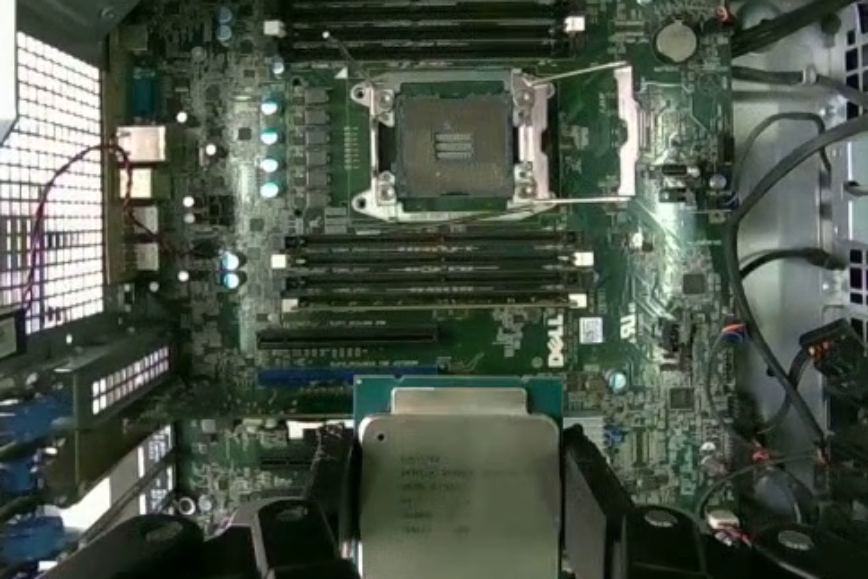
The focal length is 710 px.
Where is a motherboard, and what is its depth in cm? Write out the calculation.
Location: (422, 172)
Edge pixels: (128, 254), (721, 227)
Apparent size = sqrt((721 - 128)^2 + (254 - 227)^2) = 594 px
Actual size: about 29.6 cm
Depth = focal length * actual size / apparent size = 710 * 29.6 / 594 = 35.4 cm
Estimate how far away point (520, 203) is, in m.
0.359
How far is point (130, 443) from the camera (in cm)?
29.6
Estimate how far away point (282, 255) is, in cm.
34.2
